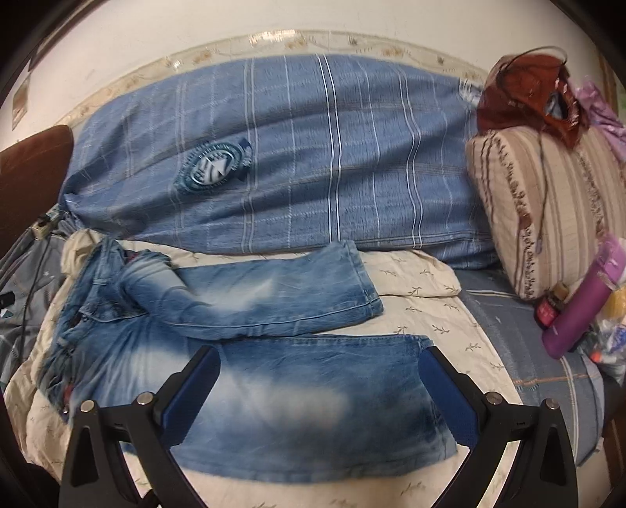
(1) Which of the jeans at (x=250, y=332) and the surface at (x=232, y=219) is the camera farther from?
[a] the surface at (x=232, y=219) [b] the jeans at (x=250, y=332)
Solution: [a] the surface at (x=232, y=219)
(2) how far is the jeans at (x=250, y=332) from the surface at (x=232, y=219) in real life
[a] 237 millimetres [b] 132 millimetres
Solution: [a] 237 millimetres
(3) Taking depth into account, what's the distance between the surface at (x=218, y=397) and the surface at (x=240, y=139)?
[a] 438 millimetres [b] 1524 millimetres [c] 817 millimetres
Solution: [a] 438 millimetres
